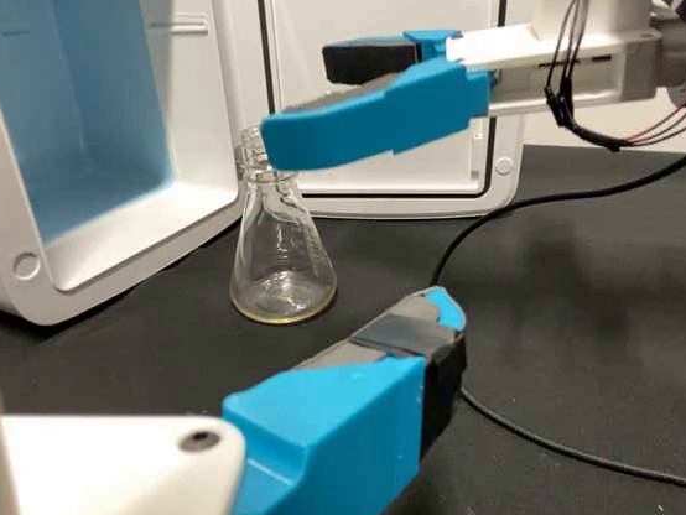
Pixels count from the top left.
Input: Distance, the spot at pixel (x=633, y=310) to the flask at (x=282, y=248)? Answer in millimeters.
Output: My estimate is 250mm.
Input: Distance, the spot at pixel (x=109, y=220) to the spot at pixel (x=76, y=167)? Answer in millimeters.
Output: My estimate is 156mm.
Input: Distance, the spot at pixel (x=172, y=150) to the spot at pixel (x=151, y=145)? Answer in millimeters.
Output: My estimate is 28mm.
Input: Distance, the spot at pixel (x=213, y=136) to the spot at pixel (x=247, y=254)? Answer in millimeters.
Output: My estimate is 205mm.
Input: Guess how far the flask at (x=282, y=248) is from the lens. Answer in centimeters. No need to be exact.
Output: The flask at (x=282, y=248) sits about 39cm away.
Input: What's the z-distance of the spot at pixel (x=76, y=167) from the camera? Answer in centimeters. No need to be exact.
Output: I'd estimate 63cm.
